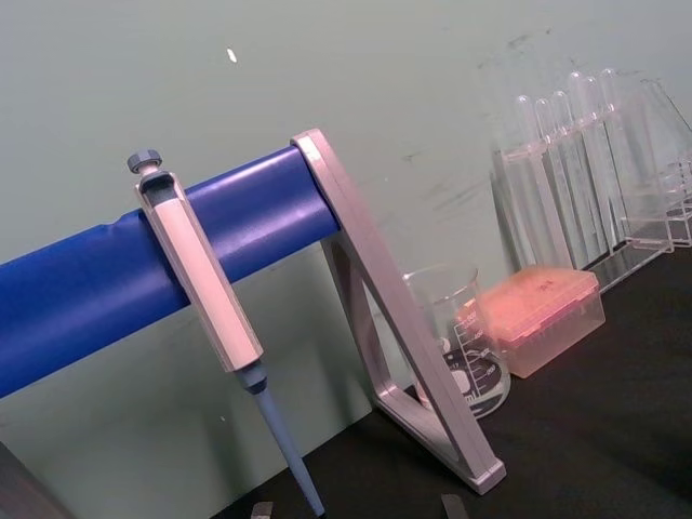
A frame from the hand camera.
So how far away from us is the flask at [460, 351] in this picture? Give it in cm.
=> approx. 38.0 cm
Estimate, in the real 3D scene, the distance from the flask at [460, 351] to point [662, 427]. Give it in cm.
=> approx. 15.3 cm
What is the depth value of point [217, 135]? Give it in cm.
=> approx. 40.8 cm
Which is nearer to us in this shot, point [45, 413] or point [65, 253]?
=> point [65, 253]
